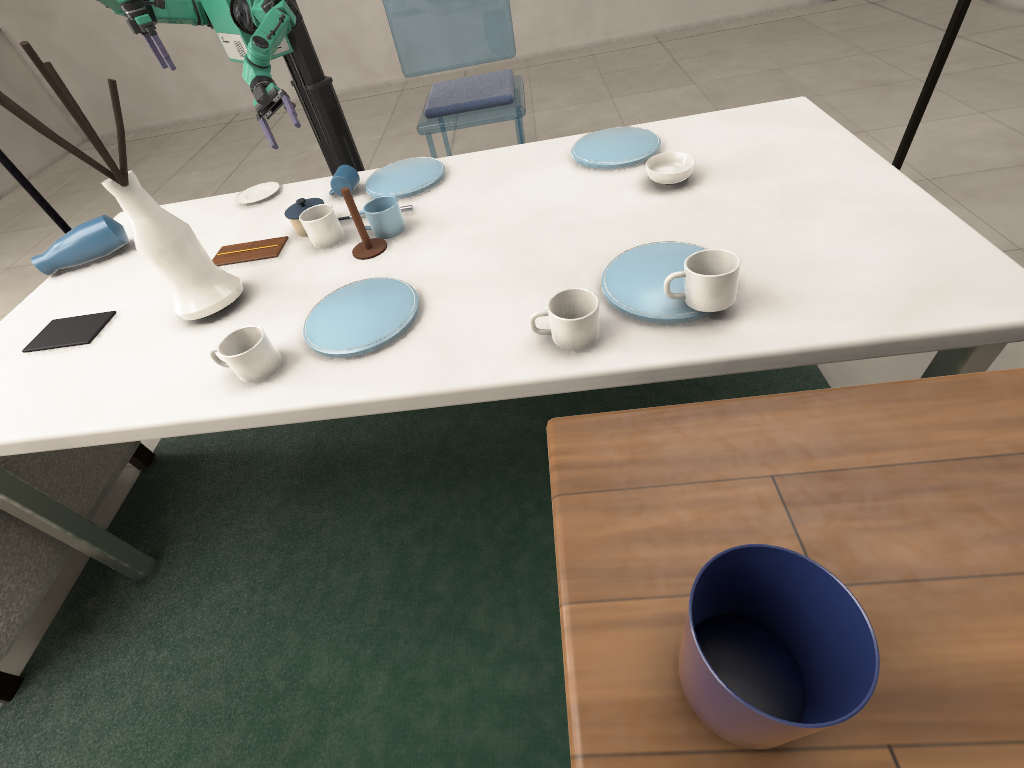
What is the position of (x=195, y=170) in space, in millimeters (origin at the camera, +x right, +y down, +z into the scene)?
(-2704, -1824, 4169)

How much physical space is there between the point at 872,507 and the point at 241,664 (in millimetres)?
1499

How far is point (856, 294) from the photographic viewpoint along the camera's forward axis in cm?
85.9

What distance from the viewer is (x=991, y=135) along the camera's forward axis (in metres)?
2.545

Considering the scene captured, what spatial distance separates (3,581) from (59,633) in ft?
1.091

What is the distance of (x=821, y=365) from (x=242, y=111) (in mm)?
5992

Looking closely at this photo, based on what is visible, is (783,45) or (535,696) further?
(783,45)

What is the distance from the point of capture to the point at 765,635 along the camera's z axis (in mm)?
427

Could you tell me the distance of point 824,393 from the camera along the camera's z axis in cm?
59.8

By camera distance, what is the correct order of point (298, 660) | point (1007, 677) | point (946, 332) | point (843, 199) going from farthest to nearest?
point (298, 660) → point (843, 199) → point (946, 332) → point (1007, 677)

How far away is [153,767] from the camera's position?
1.178 metres

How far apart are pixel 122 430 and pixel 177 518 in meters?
0.916

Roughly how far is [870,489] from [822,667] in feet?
0.730

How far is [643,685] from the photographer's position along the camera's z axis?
42.4 cm

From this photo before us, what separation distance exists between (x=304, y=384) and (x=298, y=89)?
1740 mm

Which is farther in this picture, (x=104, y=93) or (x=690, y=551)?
(x=104, y=93)

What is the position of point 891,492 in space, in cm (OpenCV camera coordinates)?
(39.1, 11.2, 50.3)

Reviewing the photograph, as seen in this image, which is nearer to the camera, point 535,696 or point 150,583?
point 535,696

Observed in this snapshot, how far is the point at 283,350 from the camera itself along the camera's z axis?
1.013 metres

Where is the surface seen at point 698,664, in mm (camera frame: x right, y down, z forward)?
(125, 188, 327)

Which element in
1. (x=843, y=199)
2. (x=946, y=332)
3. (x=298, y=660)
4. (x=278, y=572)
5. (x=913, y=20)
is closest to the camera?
(x=946, y=332)

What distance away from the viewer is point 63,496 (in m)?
1.402

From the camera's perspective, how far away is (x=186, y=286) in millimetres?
1086
